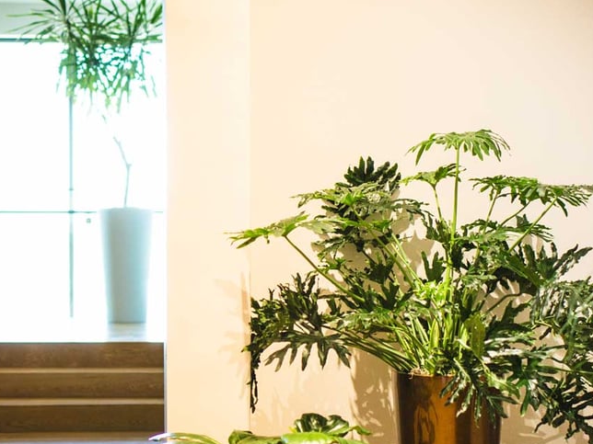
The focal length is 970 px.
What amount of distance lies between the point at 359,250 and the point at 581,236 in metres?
0.96

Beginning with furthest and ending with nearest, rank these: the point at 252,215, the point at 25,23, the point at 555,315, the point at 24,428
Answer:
the point at 25,23 > the point at 24,428 > the point at 252,215 > the point at 555,315

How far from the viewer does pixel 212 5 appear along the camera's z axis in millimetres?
3198

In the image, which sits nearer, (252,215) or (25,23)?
(252,215)

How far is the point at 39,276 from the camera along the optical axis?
29.0 ft

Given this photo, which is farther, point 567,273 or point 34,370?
point 34,370

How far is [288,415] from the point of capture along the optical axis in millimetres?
3606

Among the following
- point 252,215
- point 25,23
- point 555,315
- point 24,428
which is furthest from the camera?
point 25,23

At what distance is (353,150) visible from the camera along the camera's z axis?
3.68m

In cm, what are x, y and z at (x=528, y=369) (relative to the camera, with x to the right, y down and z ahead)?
(68, 43, 282)

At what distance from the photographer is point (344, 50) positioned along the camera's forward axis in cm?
369

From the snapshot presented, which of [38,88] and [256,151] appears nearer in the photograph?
[256,151]

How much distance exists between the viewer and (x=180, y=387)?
3.17m

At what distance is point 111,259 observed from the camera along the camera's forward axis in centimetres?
785

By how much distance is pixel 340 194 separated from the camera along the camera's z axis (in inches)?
125

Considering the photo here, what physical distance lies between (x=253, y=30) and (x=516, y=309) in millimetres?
1440

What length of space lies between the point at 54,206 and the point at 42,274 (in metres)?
0.64

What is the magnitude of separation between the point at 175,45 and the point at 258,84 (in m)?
0.54

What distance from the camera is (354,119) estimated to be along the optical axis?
368cm

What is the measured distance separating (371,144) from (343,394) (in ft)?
3.14

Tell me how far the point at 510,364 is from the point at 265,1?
5.45 ft

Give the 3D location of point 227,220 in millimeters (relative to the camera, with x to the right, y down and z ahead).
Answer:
(-227, -6, 3206)

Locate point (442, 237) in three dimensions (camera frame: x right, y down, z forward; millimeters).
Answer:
(486, 53, 3222)
